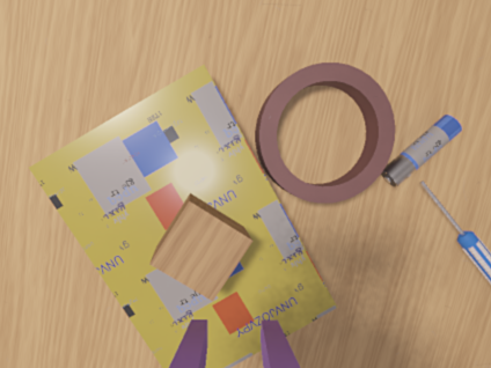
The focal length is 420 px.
Pointing the TCP at the roll of tape at 374,126 means moving it in the image up.
In the left-right direction, the battery at 422,151 is displaced from the claw by 143 mm to the right.
The straight-line distance between the gripper tips and the book at 144,194 is 174 mm.
The gap from the gripper tips to the block at 200,248 is around 120 mm.
